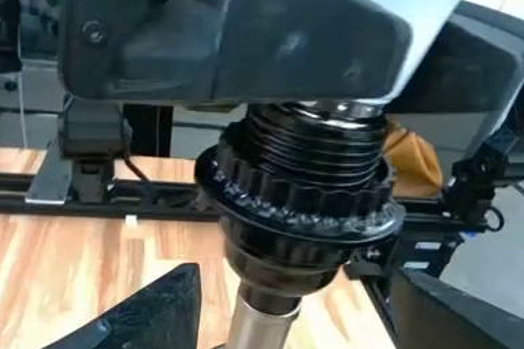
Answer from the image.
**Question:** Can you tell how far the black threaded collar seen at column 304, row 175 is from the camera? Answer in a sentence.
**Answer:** I'd say 3.9 in.

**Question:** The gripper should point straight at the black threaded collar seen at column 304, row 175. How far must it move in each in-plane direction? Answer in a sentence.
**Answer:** 0.1 in to the right and 1.1 in up should do it.

